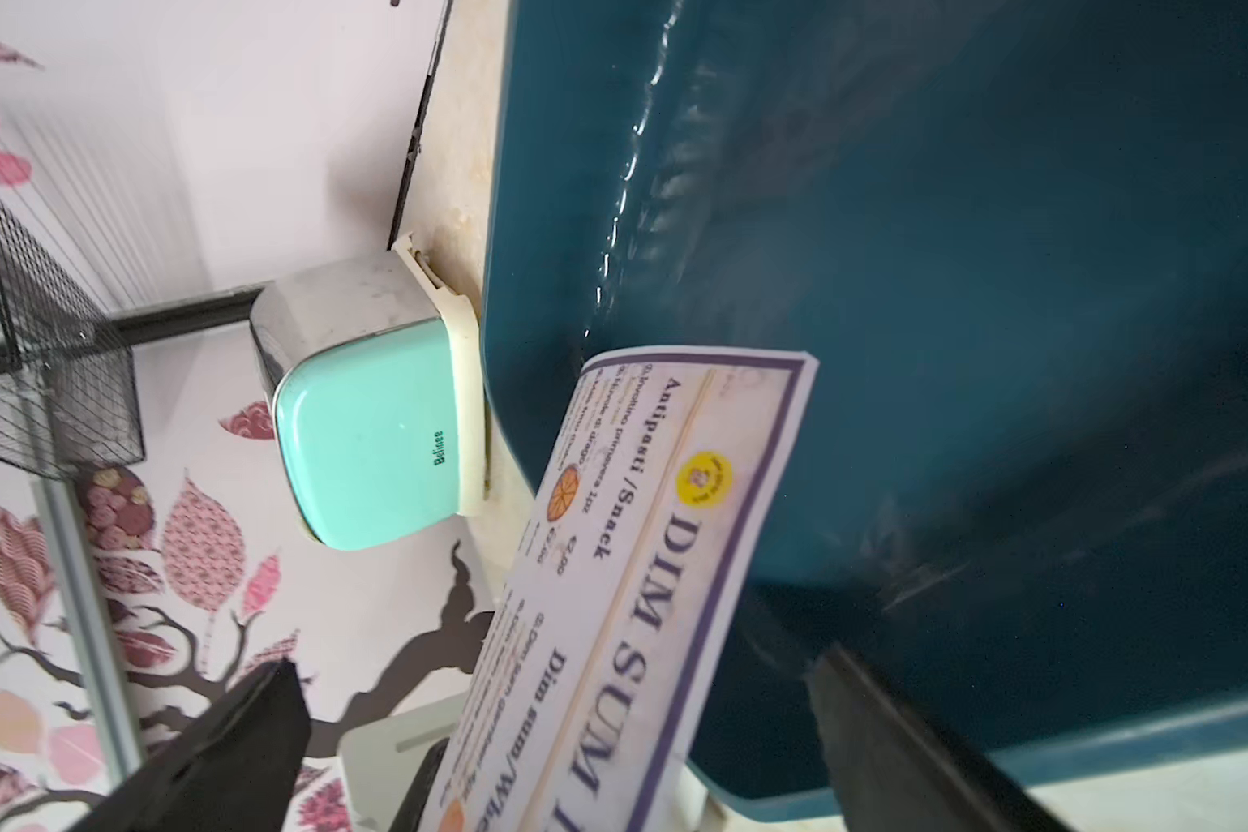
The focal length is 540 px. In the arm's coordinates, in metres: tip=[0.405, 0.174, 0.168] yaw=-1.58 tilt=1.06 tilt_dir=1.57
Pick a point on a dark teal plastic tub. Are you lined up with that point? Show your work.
Dark teal plastic tub: pixel (971, 154)
Spot straight below the gripper: (689, 620)
Offset right in the picture: about -0.033 m (measured in the arm's xy plane; from this camera angle, the point appears right of the landing spot)
Offset up in the picture: about 0.072 m
Picture right, in the arm's axes = (cos(yaw), sin(yaw)) = (cos(-1.58), sin(-1.58)) = (-0.009, -1.000)
Picture up, in the arm's axes = (-sin(yaw), cos(yaw)) = (1.000, -0.009)
Move = offset right * picture right + offset up * picture up = -0.033 * (-0.009, -1.000) + 0.072 * (1.000, -0.009) = (0.072, 0.032) m
New position = tip + move = (0.405, 0.174) + (0.072, 0.032) = (0.477, 0.206) m
Distance to move = sqrt(0.072^2 + 0.032^2) = 0.079 m
Lined up (within 0.02 m)? 0.079 >= 0.02, so no
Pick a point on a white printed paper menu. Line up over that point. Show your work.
White printed paper menu: pixel (560, 765)
Spot straight below the gripper: (689, 620)
Offset right in the picture: about -0.006 m
Offset up in the picture: about -0.032 m
Picture right, in the arm's axes = (cos(yaw), sin(yaw)) = (cos(-1.58), sin(-1.58)) = (-0.009, -1.000)
Picture up, in the arm's axes = (-sin(yaw), cos(yaw)) = (1.000, -0.009)
Move = offset right * picture right + offset up * picture up = -0.006 * (-0.009, -1.000) + (-0.032) * (1.000, -0.009) = (-0.032, 0.006) m
New position = tip + move = (0.405, 0.174) + (-0.032, 0.006) = (0.373, 0.180) m
Distance to move = sqrt((-0.032)^2 + 0.006^2) = 0.033 m
Lined up before the move (within 0.02 m)? 0.033 >= 0.02, so no
